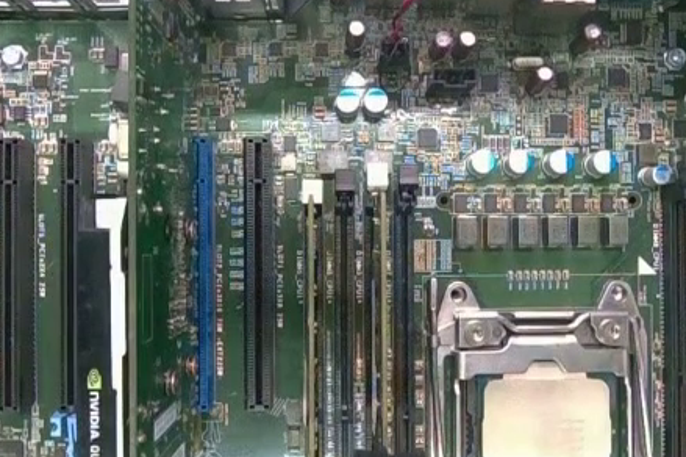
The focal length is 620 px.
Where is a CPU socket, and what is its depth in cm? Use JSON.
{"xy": [543, 420], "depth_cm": 20.6}
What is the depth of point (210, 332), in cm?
20.7
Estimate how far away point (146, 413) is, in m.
0.146
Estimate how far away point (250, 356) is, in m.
0.208
